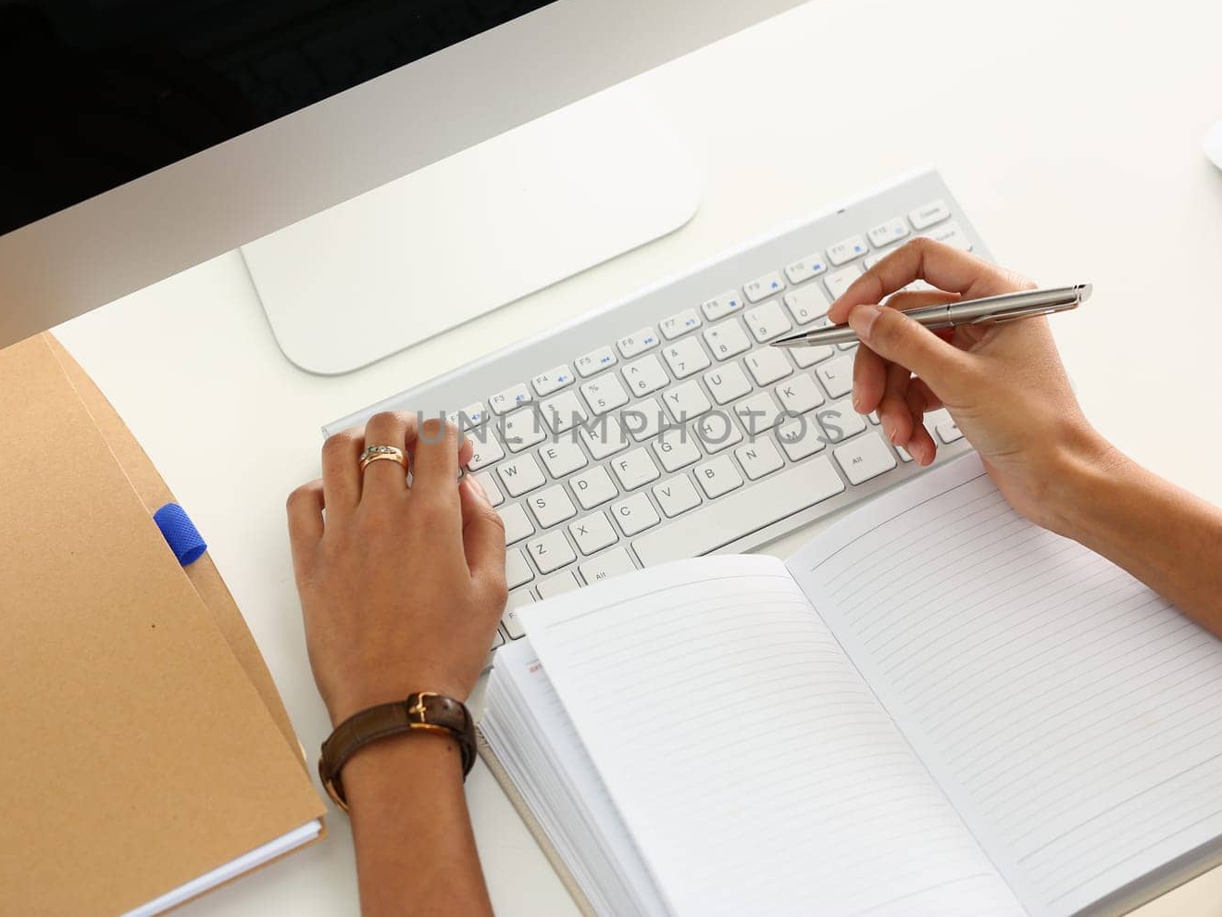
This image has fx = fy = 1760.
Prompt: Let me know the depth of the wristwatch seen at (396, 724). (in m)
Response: 0.658

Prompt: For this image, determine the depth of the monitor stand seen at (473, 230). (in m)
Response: 0.773

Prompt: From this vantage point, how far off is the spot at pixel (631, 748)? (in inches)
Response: 25.0

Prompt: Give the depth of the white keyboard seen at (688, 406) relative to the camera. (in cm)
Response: 72.6

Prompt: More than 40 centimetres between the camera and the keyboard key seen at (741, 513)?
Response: yes

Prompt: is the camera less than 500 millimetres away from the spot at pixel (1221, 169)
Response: no

